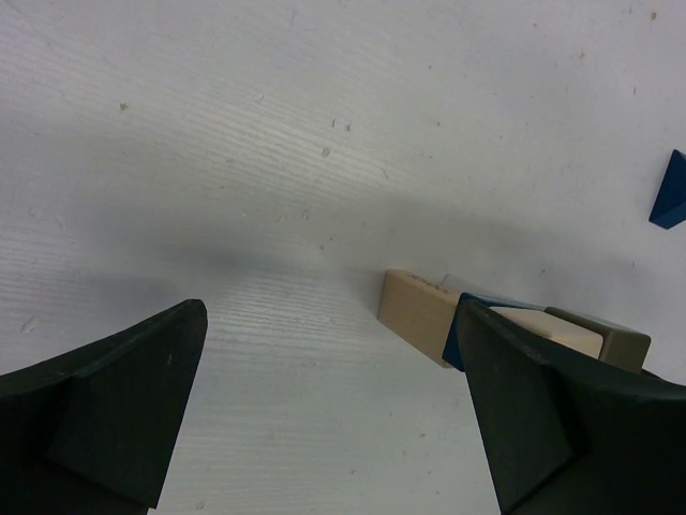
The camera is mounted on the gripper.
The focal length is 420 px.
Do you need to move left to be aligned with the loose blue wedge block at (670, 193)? Nope.
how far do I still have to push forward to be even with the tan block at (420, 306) The tan block at (420, 306): 3.9cm.
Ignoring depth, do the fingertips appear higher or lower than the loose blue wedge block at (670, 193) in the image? In the image, the fingertips appear lower than the loose blue wedge block at (670, 193).
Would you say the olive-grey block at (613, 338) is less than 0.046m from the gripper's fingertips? Nope.
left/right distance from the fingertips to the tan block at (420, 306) 4.3cm right or so.
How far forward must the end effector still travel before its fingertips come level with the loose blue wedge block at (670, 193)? Around 17.2cm to go.
